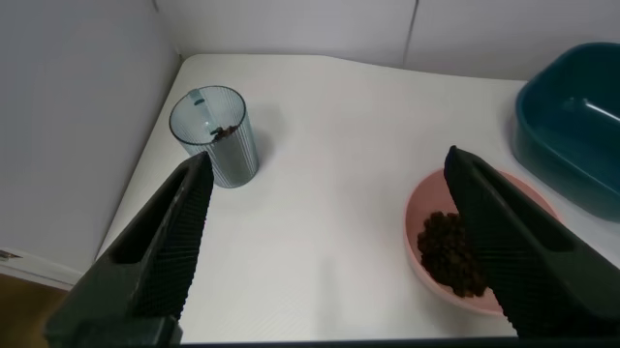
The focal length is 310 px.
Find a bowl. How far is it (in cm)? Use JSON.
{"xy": [567, 133], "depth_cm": 40.9}
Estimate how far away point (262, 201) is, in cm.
39.4
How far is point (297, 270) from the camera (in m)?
0.348
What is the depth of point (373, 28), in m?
0.477
